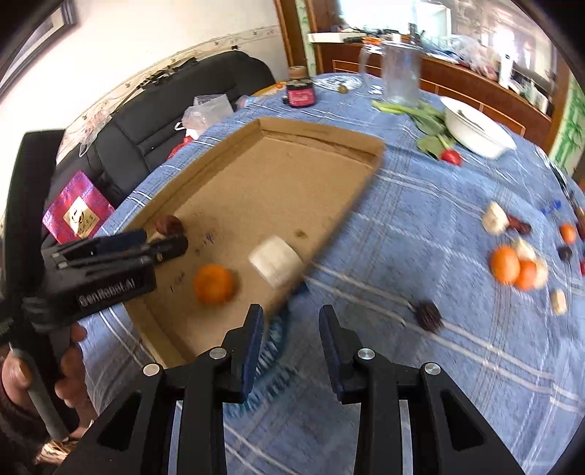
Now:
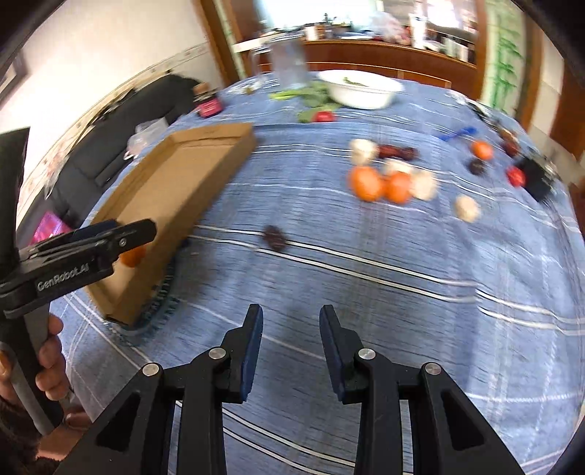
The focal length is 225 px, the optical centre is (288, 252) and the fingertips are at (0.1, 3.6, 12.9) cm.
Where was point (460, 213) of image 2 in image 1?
[555, 306]
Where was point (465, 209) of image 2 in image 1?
[559, 303]
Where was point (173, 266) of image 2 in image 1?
[285, 319]
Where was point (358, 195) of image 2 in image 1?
[494, 274]
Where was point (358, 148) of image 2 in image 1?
[495, 215]
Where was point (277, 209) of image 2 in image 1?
[420, 272]
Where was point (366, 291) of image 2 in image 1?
[489, 380]
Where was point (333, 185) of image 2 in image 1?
[472, 253]
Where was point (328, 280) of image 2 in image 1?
[466, 368]
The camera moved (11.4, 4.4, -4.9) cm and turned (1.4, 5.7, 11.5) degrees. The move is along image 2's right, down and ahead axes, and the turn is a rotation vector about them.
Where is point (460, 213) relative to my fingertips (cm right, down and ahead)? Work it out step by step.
Same point in image 1: (555, 306)
Lens distortion: too large to triangulate
Depth by eye ≈ 18.2 cm
Right of the camera ≈ 18.0 cm
Down from the camera ≈ -4.1 cm
From the fingertips = (right, down, depth) − fingertips = (18.0, -4.1, 18.2) − (0.1, 3.6, 12.9) = (17.9, -7.7, 5.3) cm
Would the fingertips close on that exact spot? no
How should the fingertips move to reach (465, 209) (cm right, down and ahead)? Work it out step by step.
Same point in image 1: (559, 303)
Lens distortion: too large to triangulate
Depth by eye ≈ 17.5 cm
Right of the camera ≈ 18.2 cm
Down from the camera ≈ -4.4 cm
From the fingertips = (right, down, depth) − fingertips = (18.2, -4.4, 17.5) − (0.1, 3.6, 12.9) = (18.1, -8.0, 4.6) cm
Would the fingertips close on that exact spot? no
